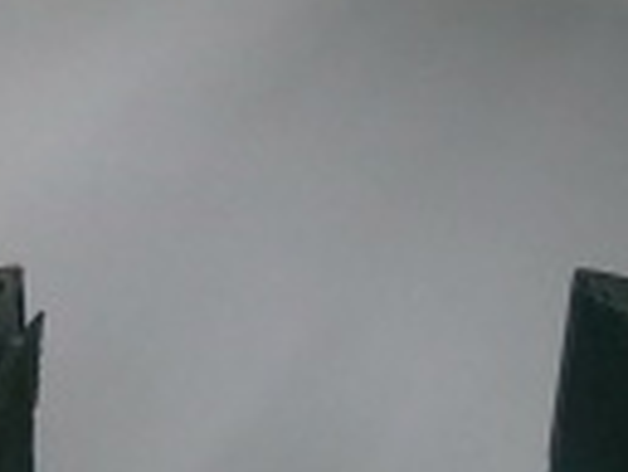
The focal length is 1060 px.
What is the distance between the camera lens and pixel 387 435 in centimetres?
20.5

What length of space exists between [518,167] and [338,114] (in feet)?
0.146

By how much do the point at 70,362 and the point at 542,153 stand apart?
127 mm

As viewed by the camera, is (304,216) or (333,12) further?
(333,12)

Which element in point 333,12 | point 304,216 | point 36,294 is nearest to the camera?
point 36,294

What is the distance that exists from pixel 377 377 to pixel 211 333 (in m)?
0.034

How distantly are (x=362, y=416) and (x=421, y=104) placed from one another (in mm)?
91

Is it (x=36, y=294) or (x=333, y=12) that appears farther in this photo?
(x=333, y=12)

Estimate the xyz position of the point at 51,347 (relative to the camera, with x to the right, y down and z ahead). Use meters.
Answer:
(-0.052, 0.022, 0.203)

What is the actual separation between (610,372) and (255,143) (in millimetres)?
160

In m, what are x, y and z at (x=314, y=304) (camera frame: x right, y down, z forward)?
(-0.001, 0.014, 0.221)

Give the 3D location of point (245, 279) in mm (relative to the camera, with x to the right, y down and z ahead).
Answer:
(-15, 9, 222)

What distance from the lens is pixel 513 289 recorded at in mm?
234

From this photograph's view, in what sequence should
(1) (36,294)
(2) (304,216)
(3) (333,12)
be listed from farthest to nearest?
(3) (333,12), (2) (304,216), (1) (36,294)

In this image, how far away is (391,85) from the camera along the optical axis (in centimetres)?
26.8

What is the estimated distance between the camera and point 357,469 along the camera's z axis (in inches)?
7.84

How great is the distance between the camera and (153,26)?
0.266m

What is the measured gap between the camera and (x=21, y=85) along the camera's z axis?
0.805 ft

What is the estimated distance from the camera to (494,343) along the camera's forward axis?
0.734ft

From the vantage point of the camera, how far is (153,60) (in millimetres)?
259

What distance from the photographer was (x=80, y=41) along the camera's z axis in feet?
0.847

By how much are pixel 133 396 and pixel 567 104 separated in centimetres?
13.9
